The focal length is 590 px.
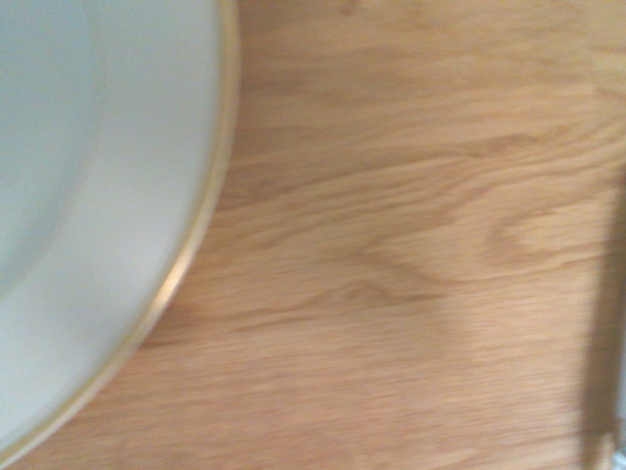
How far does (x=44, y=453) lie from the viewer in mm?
199

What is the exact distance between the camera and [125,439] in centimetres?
19.9

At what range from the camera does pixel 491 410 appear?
19.8 cm

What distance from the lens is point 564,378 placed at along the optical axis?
198 millimetres

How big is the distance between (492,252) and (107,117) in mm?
130

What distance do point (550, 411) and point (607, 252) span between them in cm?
5.6

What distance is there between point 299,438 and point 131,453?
2.21 inches

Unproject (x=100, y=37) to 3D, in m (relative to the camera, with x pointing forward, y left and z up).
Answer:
(0.184, 0.066, 0.059)

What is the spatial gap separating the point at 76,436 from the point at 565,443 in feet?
0.532

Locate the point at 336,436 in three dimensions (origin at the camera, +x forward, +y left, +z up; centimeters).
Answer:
(19.9, -0.8, -6.9)

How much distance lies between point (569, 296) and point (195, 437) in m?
0.132

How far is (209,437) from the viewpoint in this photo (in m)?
0.199

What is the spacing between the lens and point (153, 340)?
0.647 feet

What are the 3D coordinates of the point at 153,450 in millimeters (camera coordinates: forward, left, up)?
(199, 54, -74)

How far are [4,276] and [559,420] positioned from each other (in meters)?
0.184

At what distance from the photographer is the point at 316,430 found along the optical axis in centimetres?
19.9

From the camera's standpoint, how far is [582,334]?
0.197 meters

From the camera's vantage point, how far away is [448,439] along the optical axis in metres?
0.198
